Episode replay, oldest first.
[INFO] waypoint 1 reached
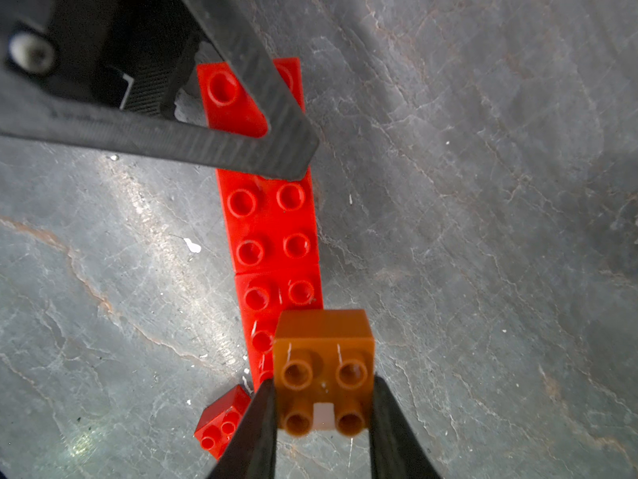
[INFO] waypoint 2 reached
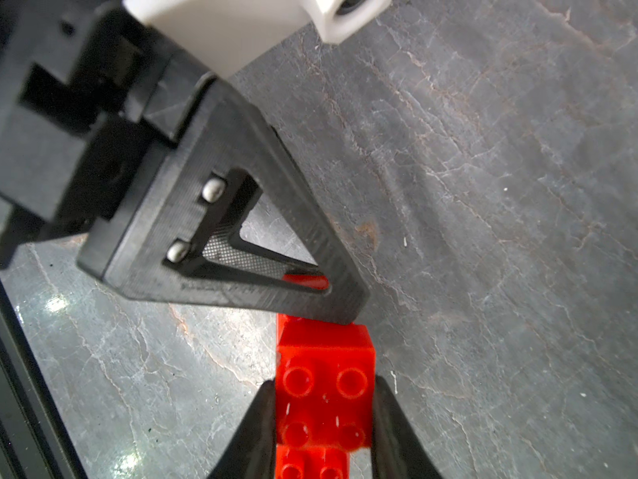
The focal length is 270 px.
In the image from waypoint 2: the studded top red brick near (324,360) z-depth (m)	0.084
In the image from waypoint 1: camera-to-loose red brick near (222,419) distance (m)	0.173
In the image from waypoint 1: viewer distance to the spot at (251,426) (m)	0.072
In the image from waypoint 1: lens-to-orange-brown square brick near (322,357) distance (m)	0.083
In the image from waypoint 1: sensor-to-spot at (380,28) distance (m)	0.160
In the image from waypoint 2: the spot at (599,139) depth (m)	0.168
